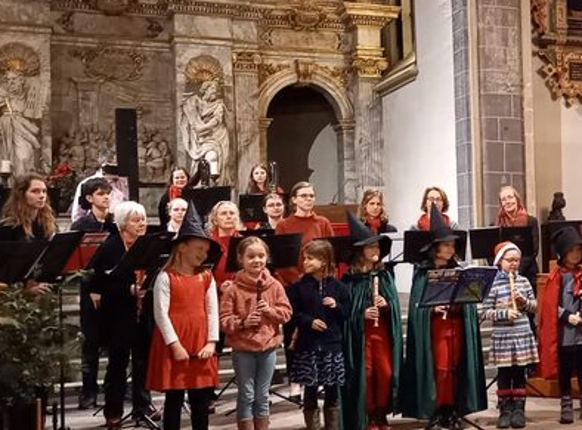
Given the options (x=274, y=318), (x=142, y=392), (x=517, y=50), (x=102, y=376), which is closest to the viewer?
(x=274, y=318)

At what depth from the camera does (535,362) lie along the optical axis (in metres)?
6.10

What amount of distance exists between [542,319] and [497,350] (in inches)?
30.2

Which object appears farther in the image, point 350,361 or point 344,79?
point 344,79

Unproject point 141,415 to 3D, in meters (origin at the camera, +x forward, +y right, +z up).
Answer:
(6.18, -1.07, -1.43)

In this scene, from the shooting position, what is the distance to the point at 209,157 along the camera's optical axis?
44.6ft

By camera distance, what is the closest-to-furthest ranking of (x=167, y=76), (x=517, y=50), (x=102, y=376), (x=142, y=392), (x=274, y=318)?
(x=274, y=318), (x=142, y=392), (x=102, y=376), (x=517, y=50), (x=167, y=76)

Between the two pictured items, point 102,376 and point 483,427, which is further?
point 102,376

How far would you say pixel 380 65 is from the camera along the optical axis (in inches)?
593

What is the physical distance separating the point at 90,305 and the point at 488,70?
20.6ft

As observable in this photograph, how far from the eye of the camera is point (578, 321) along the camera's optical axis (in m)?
6.21

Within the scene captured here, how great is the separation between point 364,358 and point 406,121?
8152 millimetres

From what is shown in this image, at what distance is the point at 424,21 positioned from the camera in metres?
12.4

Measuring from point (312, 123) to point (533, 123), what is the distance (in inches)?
252

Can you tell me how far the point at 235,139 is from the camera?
1415cm

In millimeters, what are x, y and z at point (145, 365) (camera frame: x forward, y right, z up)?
(6070, -1018, -1055)

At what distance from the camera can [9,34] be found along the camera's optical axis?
13169mm

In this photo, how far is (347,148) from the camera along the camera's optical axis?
1524 centimetres

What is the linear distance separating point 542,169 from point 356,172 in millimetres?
4408

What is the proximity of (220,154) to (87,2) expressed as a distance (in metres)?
3.32

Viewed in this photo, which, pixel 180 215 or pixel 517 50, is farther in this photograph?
pixel 517 50

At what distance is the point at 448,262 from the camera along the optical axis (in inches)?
233

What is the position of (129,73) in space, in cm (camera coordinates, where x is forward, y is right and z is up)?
(1421, -268, 235)
